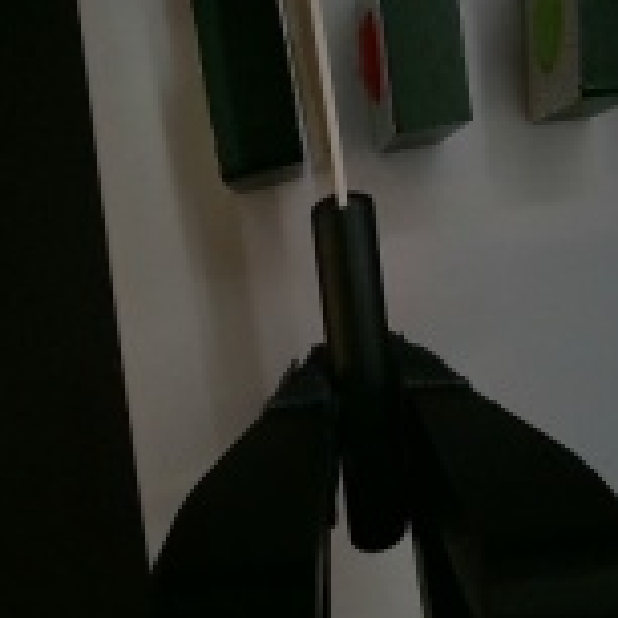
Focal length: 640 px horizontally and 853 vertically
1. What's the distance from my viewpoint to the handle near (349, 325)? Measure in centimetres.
10.7 centimetres
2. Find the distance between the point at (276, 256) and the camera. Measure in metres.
0.189 metres
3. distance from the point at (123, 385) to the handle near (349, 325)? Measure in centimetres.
10.6 centimetres
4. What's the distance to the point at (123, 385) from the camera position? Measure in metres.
0.191 metres
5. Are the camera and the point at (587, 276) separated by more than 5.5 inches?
Yes
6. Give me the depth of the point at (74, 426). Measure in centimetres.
19.1 centimetres
